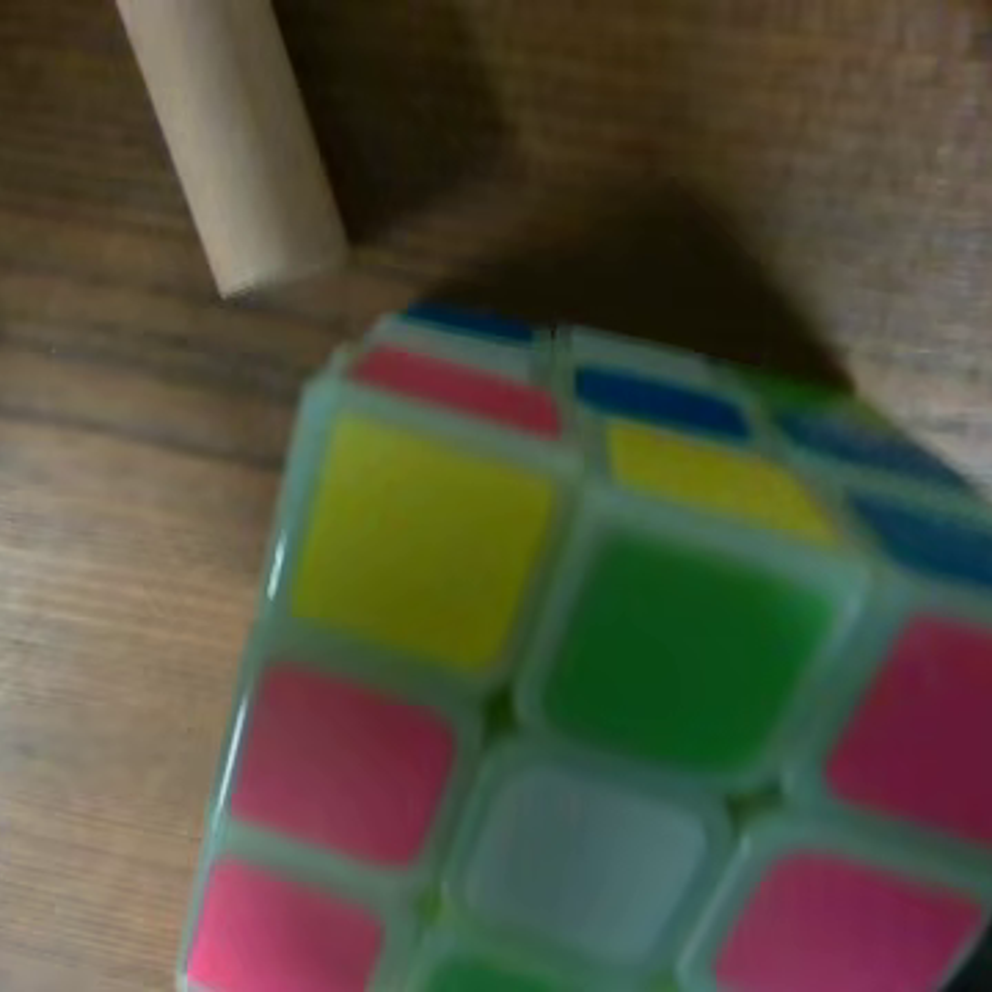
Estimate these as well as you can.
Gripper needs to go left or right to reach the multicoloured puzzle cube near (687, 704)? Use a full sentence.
With the gripper as reference, the multicoloured puzzle cube near (687, 704) sits to the right.
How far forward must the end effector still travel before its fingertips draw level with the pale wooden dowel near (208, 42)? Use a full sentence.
The forward offset of the pale wooden dowel near (208, 42) from the gripper's fingertips along the gripper's axis is 3 cm.
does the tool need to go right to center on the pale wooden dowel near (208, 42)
No
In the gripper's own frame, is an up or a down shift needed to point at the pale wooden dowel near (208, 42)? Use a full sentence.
In gripper coordinates, pointing straight at the pale wooden dowel near (208, 42) requires the gripper to move up.
